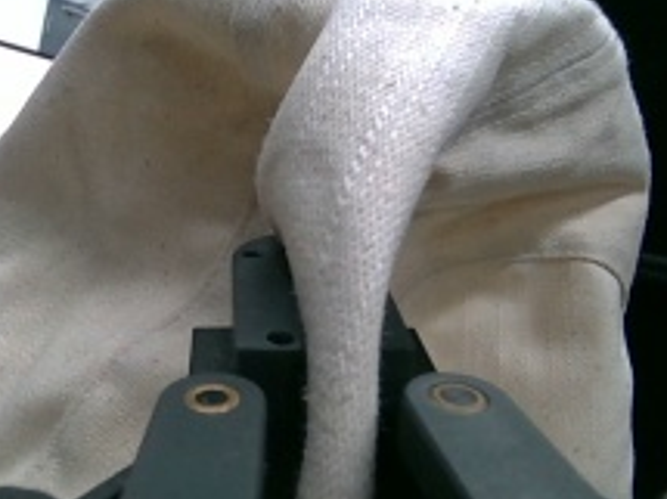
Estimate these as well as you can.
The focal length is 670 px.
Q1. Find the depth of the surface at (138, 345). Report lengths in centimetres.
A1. 15.7 centimetres

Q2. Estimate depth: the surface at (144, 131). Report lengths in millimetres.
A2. 161 millimetres

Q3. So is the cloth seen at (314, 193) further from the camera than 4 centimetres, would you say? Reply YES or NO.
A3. YES

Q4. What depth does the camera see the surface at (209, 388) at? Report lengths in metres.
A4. 0.075 metres

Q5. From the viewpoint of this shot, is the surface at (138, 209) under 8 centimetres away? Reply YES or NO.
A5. NO

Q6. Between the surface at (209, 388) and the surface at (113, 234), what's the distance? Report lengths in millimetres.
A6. 101 millimetres

